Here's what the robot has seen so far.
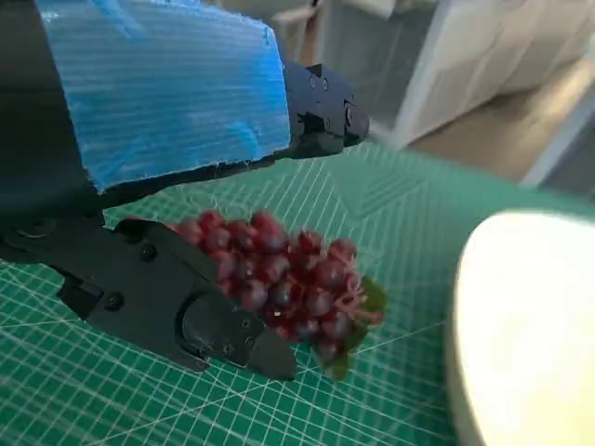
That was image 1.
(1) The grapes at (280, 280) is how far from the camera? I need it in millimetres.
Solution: Around 200 millimeters.
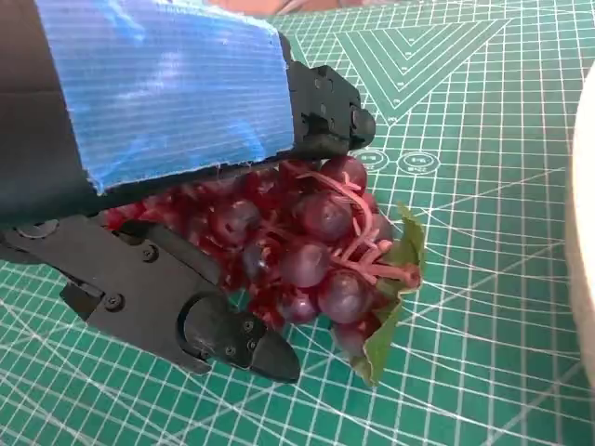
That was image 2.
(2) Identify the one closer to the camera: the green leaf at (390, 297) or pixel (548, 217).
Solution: The green leaf at (390, 297).
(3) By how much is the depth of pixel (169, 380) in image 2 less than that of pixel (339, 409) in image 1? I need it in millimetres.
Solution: 53 millimeters.
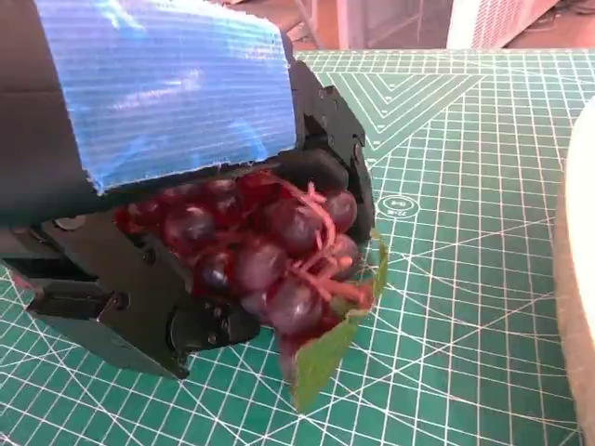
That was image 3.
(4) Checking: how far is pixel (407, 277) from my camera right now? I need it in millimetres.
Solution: Around 152 millimeters.
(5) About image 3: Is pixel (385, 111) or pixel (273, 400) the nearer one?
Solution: Pixel (273, 400).
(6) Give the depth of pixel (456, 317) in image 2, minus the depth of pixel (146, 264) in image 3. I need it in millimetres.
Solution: 55 millimeters.
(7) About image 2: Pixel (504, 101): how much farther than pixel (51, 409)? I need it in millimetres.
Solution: Around 43 millimeters.
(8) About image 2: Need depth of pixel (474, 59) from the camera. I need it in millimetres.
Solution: Around 224 millimeters.
